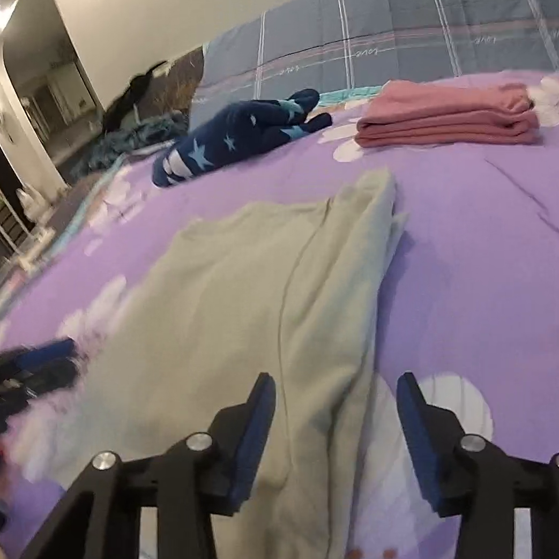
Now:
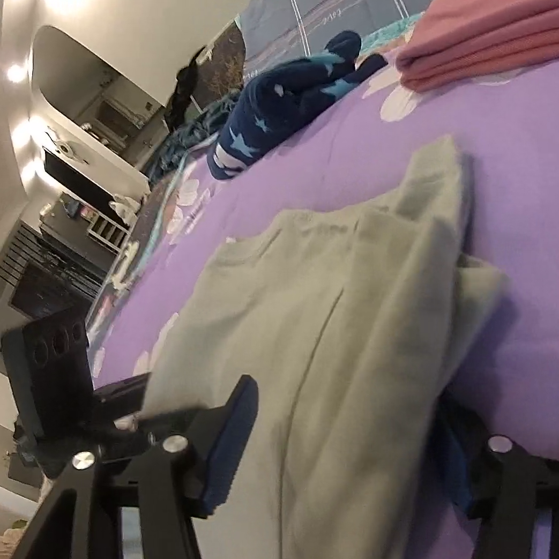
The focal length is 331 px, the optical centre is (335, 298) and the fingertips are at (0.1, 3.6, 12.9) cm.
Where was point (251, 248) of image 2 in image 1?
[222, 224]
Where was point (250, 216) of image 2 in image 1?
[212, 206]
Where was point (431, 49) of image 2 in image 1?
[383, 121]
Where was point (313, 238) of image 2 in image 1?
[280, 218]
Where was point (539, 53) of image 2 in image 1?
[452, 136]
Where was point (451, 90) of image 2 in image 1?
[388, 149]
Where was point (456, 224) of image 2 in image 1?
[389, 217]
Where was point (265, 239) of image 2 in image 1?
[235, 219]
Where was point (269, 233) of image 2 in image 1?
[239, 215]
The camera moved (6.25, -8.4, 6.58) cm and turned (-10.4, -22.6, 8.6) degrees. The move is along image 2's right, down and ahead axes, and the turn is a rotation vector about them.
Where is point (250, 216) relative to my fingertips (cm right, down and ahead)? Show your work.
Same point in image 1: (212, 206)
Lens distortion: too large to triangulate
Depth ≈ 31.2 cm
Right of the camera ≈ -8.4 cm
Down from the camera ≈ -8.0 cm
Offset = (right, down, depth) - fingertips = (-8.4, -8.0, 31.2) - (0.1, 3.6, 12.9) = (-8.5, -11.6, 18.3) cm
Between the fingers? no
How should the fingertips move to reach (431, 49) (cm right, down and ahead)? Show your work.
Same point in image 1: (383, 121)
Lens distortion: too large to triangulate
Depth ≈ 16.7 cm
Right of the camera ≈ 6.4 cm
Down from the camera ≈ -16.5 cm
Offset = (right, down, depth) - fingertips = (6.4, -16.5, 16.7) - (0.1, 3.6, 12.9) = (6.3, -20.1, 3.8) cm
Between the fingers? no
